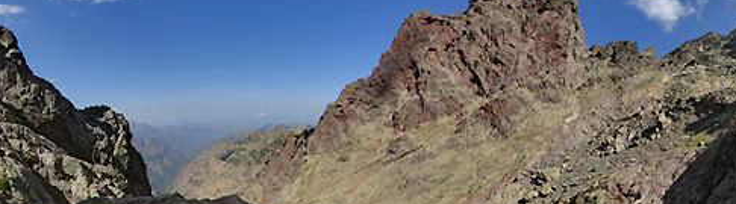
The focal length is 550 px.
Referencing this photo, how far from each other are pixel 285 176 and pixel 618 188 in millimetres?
49358

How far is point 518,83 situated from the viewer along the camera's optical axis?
208 feet

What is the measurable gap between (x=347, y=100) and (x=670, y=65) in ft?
129

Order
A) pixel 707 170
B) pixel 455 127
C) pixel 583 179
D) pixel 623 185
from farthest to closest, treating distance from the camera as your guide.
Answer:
pixel 455 127, pixel 583 179, pixel 623 185, pixel 707 170

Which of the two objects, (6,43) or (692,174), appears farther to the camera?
(6,43)

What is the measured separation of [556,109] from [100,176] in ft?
143

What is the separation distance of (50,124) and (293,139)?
142 feet

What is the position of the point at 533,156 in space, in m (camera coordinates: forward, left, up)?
(49.49, -15.39, -5.01)

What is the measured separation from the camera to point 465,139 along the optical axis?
188 feet

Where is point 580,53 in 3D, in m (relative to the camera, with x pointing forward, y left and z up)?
(66.81, -26.60, 6.01)

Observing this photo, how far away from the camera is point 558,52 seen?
65.9 m

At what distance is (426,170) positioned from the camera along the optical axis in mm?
53720

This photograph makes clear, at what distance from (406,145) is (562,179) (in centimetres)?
2436

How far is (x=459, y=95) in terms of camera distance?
66194 mm

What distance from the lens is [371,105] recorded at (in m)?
70.7

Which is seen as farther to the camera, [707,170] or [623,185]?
[623,185]

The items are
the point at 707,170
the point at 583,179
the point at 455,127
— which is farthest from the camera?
the point at 455,127

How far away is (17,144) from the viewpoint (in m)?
27.5

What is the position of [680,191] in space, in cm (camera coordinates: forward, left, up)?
(2394, -1429, -406)

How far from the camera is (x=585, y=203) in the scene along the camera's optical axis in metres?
29.0

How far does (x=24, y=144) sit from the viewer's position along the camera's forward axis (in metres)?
27.9

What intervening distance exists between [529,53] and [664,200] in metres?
43.6

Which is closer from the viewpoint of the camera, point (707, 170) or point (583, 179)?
point (707, 170)
